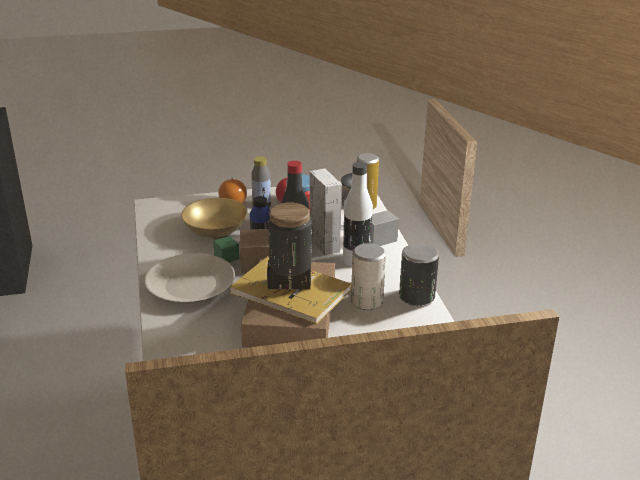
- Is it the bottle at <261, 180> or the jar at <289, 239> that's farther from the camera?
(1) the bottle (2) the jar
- 1
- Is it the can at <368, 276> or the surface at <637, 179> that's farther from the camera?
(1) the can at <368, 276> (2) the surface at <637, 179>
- 2
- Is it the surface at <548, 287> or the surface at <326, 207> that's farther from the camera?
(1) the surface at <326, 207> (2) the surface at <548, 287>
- 2
